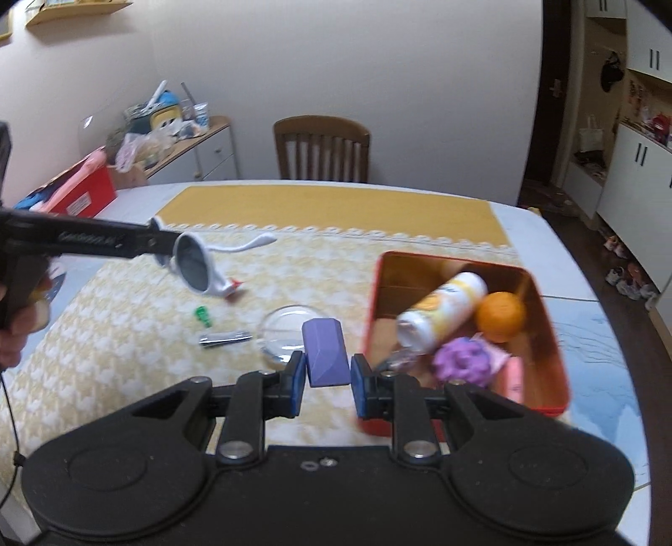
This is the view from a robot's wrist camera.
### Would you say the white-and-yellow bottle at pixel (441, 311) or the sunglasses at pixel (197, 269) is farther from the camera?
the white-and-yellow bottle

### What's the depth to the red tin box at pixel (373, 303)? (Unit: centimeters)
28.3 cm

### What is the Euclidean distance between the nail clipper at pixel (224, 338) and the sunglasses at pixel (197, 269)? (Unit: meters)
0.158 m

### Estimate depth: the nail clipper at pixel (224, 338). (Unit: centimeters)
32.7 cm

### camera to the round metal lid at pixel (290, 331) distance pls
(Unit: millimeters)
308 mm

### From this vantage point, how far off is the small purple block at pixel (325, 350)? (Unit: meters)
0.141 m

